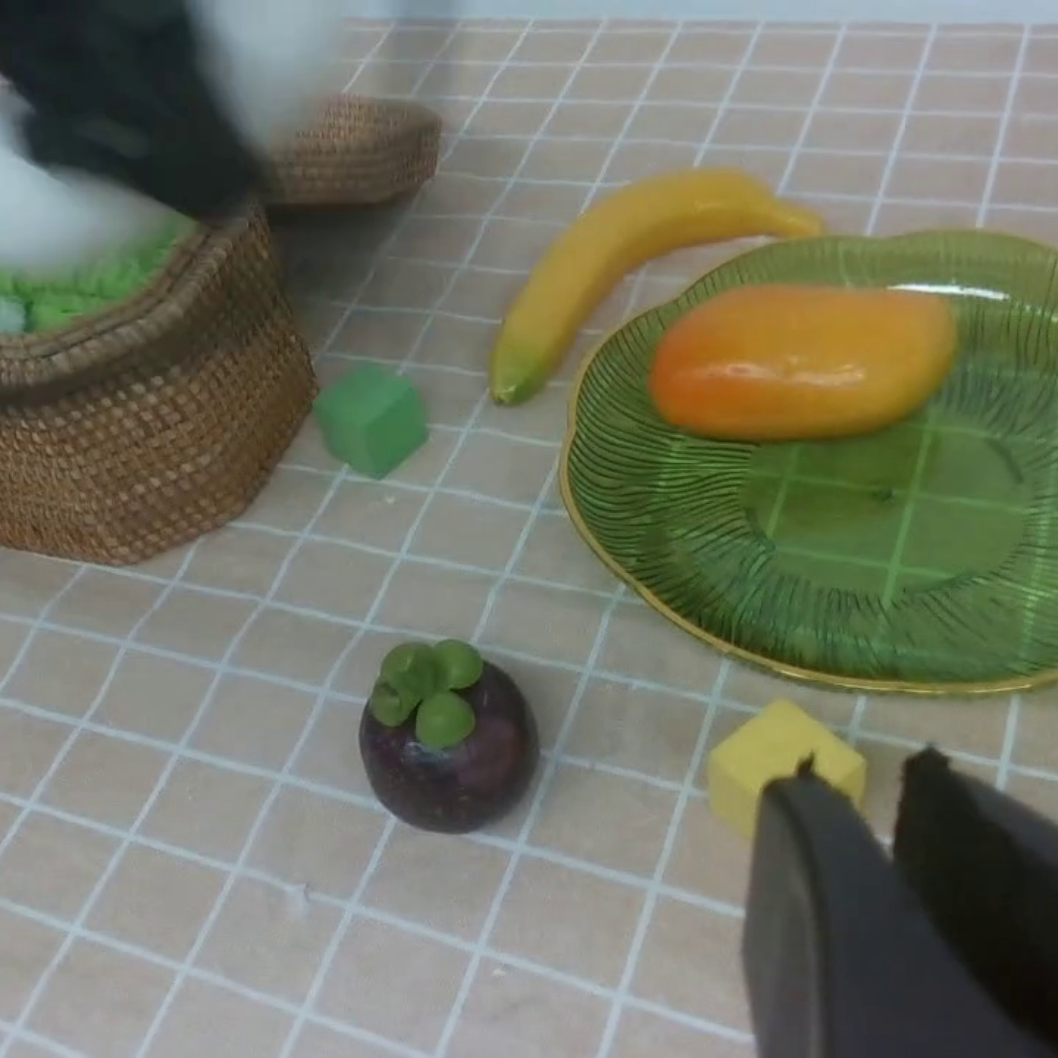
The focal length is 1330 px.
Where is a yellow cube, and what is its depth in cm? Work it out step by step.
Location: (781, 748)
Opposite edges: (707, 788), (850, 744)
Apparent span = √((850 − 707)² + (788 − 744)²) = 150 px
Real span ≈ 4.8 cm
Distance from the camera = focal length × real span / apparent span = 1330 × 4.8 / 150 = 42.6 cm
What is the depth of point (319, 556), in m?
0.588
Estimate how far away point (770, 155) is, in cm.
71.7
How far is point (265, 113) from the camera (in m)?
0.368
